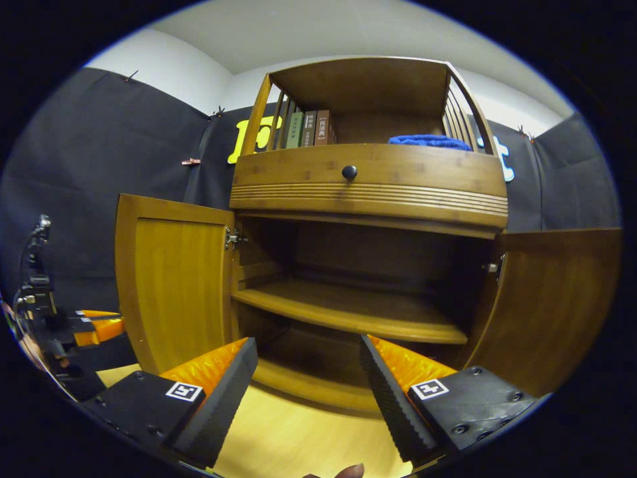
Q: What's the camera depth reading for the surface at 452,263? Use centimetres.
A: 62.7
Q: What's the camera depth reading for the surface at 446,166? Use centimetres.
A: 28.8
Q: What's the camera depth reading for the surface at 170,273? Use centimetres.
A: 29.1
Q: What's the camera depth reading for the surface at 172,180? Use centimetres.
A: 77.1
